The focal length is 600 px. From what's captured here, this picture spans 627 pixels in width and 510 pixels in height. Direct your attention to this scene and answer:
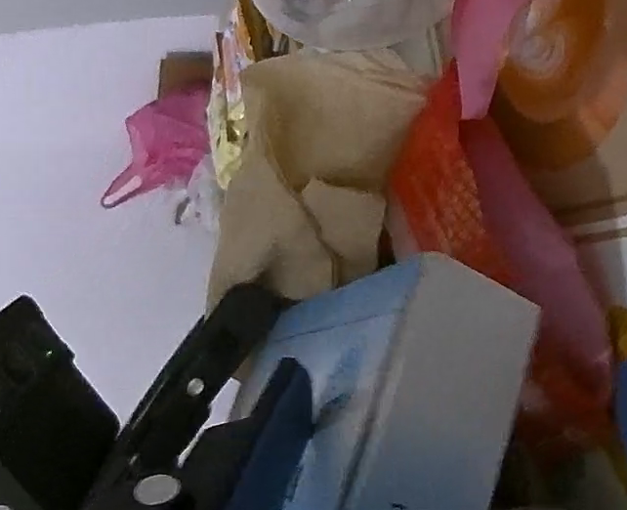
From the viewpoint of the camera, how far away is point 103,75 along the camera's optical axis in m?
1.22

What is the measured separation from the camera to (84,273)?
1.35m

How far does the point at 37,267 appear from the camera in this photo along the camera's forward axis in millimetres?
1312

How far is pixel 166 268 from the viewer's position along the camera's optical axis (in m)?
1.42

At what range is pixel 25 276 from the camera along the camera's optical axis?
1306mm

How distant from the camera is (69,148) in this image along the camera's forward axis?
1295mm

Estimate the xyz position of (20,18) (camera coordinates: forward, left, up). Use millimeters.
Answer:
(1072, 629, 455)

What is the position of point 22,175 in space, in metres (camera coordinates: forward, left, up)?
(1.262, 0.675, 0.165)

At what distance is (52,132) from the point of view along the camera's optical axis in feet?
4.17

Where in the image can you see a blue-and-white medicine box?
(397, 441)

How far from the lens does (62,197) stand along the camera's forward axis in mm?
1311
